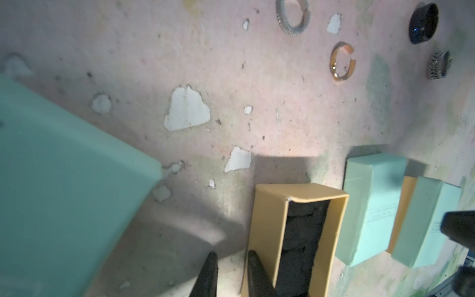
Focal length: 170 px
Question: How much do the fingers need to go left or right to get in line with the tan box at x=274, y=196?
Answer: Close to 0.021 m to the right.

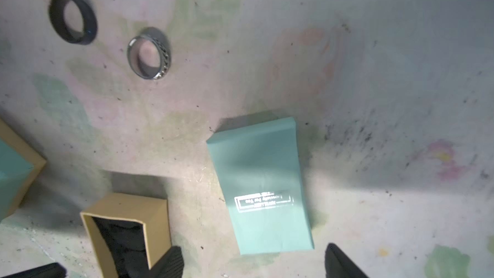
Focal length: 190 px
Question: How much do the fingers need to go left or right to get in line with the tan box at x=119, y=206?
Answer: Close to 0.094 m to the left.

